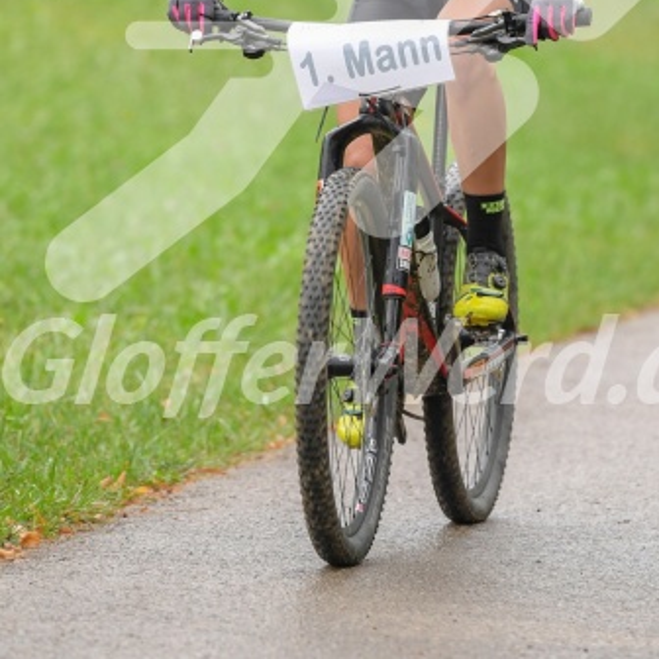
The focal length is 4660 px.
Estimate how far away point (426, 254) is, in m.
13.42
